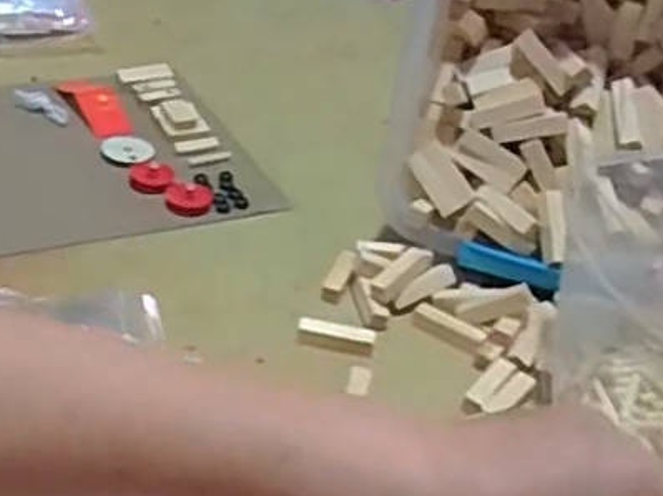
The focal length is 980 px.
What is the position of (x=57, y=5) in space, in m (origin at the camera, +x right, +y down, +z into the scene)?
(-0.225, -0.199, 0.797)

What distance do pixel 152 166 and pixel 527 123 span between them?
0.24 metres

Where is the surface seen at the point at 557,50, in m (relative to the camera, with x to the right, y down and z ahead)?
(0.133, -0.117, 0.584)

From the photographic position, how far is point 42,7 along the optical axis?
0.79 metres

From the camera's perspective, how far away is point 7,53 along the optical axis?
772 millimetres

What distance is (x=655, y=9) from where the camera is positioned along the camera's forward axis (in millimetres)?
561

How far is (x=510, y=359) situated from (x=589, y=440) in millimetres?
168

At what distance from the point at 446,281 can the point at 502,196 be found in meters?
0.06

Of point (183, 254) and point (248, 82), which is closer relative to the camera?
point (183, 254)

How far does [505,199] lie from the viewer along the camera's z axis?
0.56 meters

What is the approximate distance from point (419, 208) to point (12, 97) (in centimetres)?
32.2

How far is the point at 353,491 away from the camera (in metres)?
0.31

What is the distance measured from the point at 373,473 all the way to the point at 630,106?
12.67 inches

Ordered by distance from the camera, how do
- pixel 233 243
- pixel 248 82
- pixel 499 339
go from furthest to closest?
pixel 248 82
pixel 233 243
pixel 499 339

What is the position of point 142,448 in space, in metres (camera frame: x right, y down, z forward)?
(-0.059, 0.063, 0.306)

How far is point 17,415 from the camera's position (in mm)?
298

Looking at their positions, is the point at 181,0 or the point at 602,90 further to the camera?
the point at 181,0

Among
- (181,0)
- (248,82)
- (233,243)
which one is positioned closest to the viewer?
(233,243)

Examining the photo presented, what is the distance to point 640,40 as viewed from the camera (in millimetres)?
560

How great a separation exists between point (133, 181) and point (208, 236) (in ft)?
0.24

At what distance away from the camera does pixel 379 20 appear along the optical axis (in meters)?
0.90

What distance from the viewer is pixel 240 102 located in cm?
78.1

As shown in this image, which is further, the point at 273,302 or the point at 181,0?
the point at 181,0
